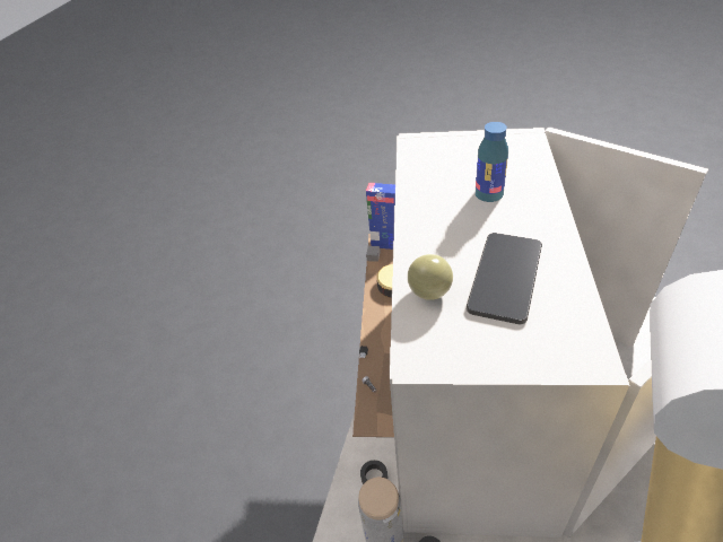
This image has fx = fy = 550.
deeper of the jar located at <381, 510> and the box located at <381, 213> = The box.
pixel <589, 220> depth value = 100 cm.
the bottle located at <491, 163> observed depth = 77 cm.
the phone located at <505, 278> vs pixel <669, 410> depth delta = 31 cm.
